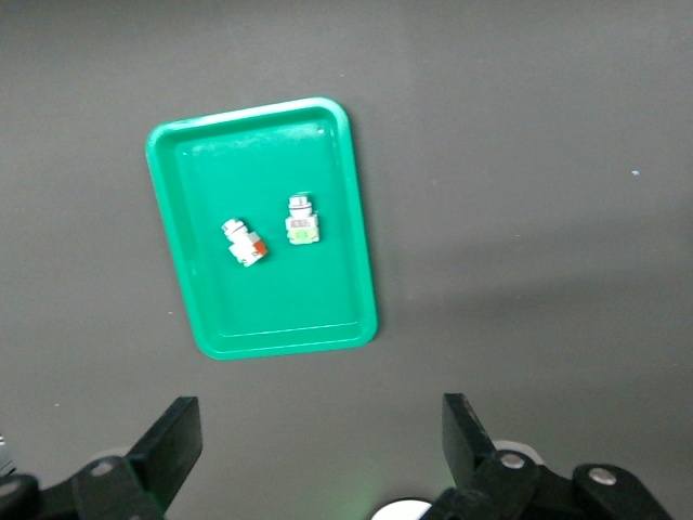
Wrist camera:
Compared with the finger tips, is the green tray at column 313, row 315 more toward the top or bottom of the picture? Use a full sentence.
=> The green tray at column 313, row 315 is nearer the top of the picture than the finger tips.
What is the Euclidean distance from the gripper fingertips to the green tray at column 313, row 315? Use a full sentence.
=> Measured from the fingertips, the green tray at column 313, row 315 is 44.6 cm away.
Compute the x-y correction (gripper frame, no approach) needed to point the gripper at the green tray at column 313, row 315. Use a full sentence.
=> The gripper should go 4.3 cm to the left and 5.1 cm down.
